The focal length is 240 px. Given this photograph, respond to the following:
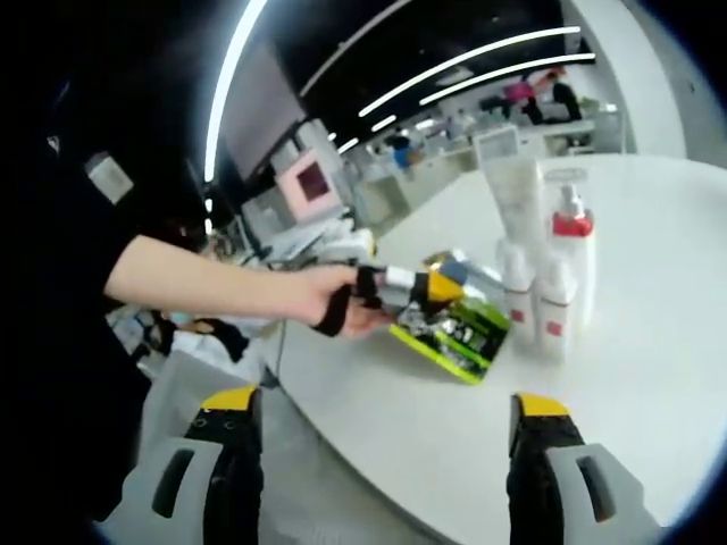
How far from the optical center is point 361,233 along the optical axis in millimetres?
314

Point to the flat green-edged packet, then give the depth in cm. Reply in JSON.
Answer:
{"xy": [456, 336], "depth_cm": 25.3}

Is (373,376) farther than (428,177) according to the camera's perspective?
No

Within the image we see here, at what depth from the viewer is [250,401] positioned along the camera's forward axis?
0.285 feet

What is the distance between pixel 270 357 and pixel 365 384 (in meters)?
0.289

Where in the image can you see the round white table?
(636,374)

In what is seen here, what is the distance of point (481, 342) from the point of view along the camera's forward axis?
0.244 m

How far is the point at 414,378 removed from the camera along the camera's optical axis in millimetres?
266

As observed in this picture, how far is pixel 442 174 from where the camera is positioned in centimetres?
251.9

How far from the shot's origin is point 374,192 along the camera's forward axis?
11.651 feet

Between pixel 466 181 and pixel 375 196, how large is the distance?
9.093 ft

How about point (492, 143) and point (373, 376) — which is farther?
point (492, 143)

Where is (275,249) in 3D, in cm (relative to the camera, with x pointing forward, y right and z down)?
(84.7, -39.2, -13.4)

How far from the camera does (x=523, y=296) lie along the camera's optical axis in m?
0.184

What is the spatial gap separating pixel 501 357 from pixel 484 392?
46 mm

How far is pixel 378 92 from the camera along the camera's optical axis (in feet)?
10.931

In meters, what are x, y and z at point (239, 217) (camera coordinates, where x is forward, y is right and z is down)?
(1.271, -0.865, -0.416)

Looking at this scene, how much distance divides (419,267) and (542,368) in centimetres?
33.0

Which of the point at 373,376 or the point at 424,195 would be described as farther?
the point at 424,195
